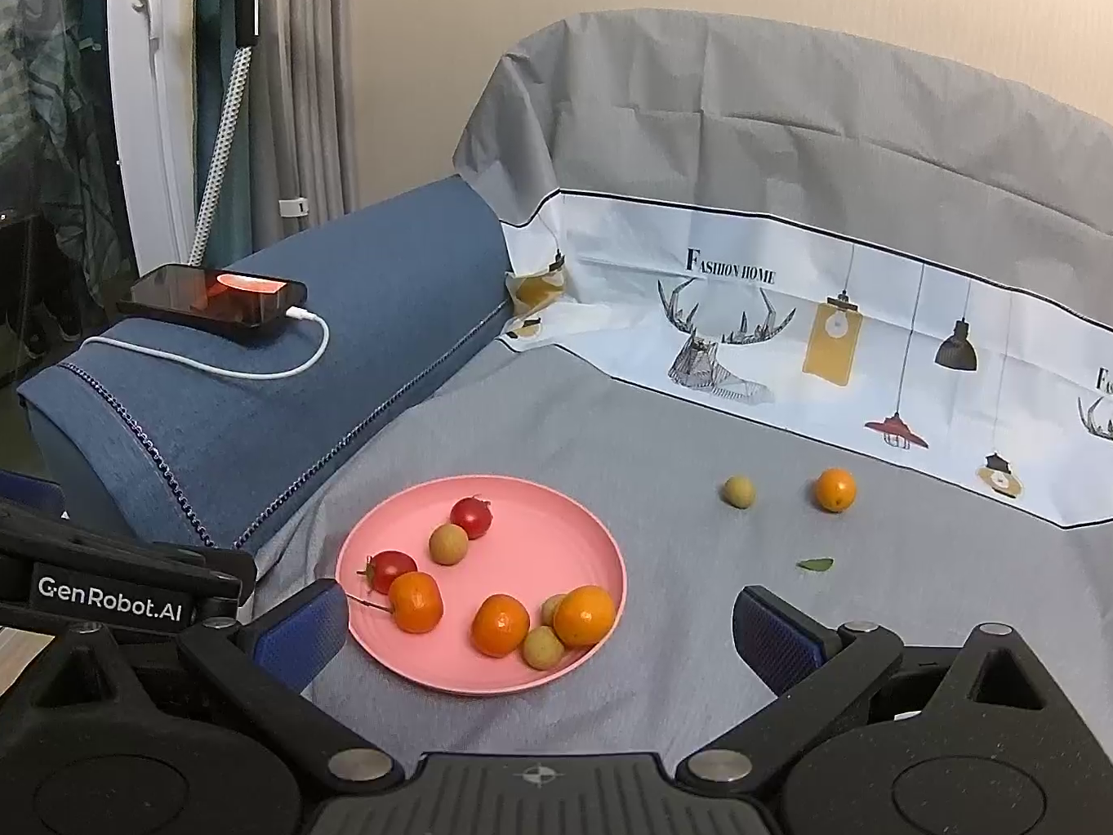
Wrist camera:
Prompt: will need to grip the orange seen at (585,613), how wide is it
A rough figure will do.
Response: Around 4 cm

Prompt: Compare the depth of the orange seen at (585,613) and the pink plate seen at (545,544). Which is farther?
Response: The pink plate

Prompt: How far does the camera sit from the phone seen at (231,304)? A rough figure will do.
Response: Around 40 cm

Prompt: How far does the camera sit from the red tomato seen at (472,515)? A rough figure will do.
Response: Around 45 cm

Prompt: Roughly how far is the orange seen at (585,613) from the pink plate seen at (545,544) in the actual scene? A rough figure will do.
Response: Around 10 cm

